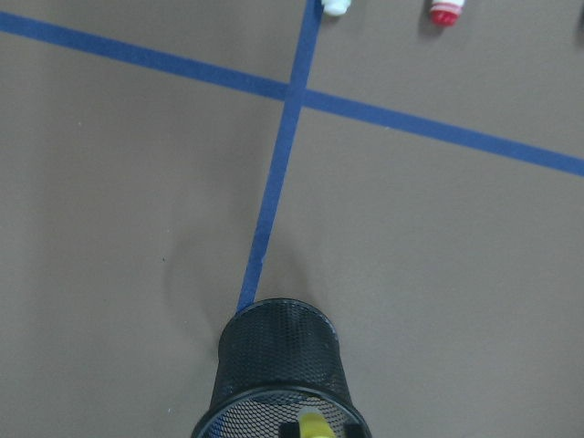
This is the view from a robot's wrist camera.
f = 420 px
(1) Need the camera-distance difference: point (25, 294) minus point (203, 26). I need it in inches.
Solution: With point (203, 26) set to zero depth, point (25, 294) sits at 1.5 in.
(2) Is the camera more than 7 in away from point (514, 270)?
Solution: Yes
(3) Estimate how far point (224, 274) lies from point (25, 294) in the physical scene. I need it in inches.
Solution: The actual distance between point (25, 294) and point (224, 274) is close to 5.1 in.
